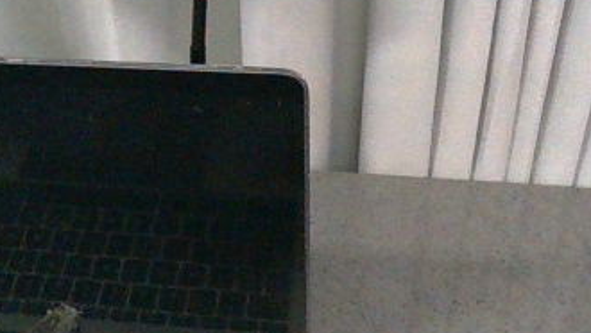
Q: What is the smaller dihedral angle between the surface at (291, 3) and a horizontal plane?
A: Around 86 deg
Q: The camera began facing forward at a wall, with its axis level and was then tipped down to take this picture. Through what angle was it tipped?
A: Around 31 deg
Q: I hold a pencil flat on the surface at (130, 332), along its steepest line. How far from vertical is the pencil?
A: Around 13 deg
